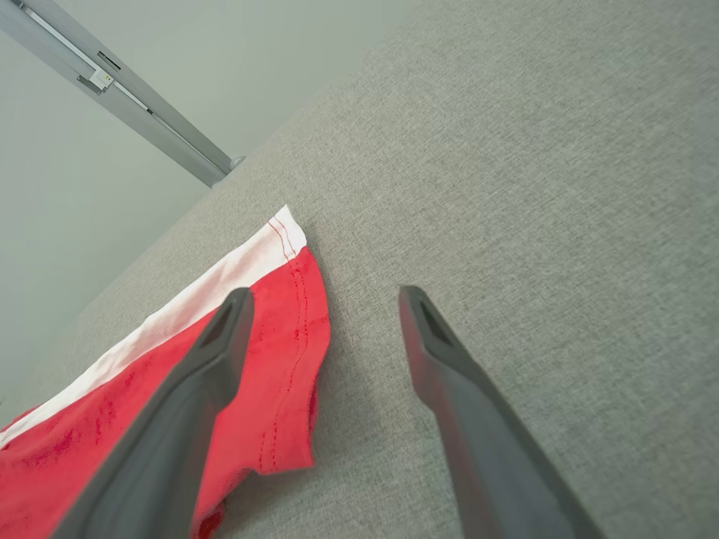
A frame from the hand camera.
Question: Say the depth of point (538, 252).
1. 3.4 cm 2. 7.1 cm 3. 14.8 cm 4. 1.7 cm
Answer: 3

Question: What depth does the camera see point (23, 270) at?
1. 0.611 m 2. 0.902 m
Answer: 1

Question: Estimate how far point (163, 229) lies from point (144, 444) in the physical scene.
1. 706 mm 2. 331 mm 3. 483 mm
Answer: 1

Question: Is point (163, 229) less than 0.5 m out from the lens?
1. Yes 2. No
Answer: 2

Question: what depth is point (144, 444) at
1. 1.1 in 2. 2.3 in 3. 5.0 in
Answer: 2

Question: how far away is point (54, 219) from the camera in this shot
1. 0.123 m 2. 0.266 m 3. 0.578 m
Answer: 3

